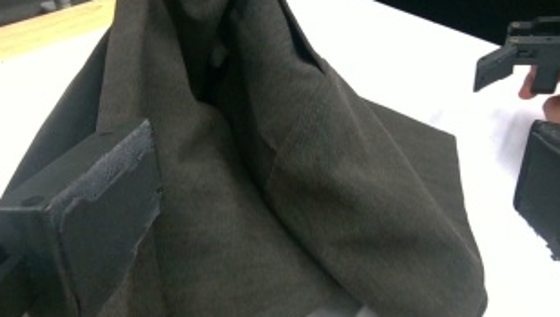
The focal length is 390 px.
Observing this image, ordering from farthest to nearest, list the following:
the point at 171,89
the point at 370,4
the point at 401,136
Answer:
1. the point at 370,4
2. the point at 401,136
3. the point at 171,89

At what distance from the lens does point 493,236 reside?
0.26 meters

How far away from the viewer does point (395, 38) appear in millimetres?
461

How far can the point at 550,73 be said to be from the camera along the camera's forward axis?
289 mm

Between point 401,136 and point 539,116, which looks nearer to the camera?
point 401,136

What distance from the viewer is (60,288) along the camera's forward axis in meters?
0.06

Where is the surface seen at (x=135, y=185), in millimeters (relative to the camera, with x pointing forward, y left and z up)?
(84, 30, -6)

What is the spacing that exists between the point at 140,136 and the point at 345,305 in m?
0.17

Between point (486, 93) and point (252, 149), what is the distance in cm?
30.4

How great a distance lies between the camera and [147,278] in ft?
0.48

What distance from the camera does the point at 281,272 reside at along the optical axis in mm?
180

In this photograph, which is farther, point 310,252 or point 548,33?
point 548,33

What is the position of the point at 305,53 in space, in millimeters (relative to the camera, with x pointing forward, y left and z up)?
(181, -12, 49)

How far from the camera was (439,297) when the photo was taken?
168 millimetres

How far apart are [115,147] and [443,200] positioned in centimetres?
20.2

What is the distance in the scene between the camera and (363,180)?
0.18 m

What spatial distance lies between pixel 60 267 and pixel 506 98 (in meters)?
0.43

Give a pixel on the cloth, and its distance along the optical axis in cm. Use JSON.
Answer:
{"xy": [289, 178], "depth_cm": 18.8}
